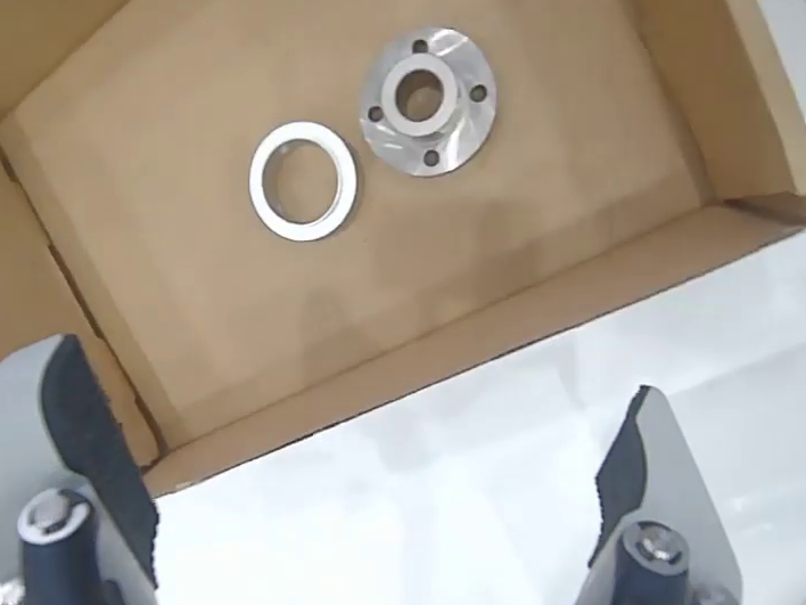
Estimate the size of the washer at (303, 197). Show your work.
Physical span ≈ 5.0 cm
Edge pixels: (303, 121), (303, 240)
Span in the image = 240 − 121 = 119 px
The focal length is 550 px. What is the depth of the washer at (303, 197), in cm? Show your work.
Depth = focal length × physical span / span in the image = 550 × 5.0 / 119 = 23.1 cm
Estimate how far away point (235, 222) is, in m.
0.261
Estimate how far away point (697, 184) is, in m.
0.202
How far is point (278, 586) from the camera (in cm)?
31.4
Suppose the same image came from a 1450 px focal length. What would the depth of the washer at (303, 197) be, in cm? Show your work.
Depth = focal length × physical span / span in the image = 1450 × 5.0 / 119 = 60.9 cm
